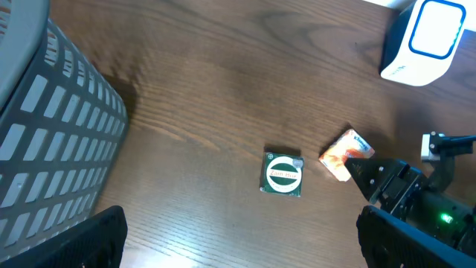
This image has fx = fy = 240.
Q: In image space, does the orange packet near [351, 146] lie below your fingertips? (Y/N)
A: N.
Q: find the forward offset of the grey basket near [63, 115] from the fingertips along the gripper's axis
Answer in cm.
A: About 12.1 centimeters, forward only.
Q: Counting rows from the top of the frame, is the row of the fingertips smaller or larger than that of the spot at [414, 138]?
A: The row number is larger for the fingertips.
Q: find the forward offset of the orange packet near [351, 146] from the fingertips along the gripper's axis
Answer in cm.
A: About 27.6 centimeters, forward only.
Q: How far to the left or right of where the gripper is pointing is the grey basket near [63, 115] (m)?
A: That's 0.151 meters left.
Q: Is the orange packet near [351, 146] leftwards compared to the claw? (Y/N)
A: N
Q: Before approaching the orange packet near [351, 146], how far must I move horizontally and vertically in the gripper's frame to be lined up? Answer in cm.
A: You'd move 18.4 centimeters right and 11.9 centimeters down.
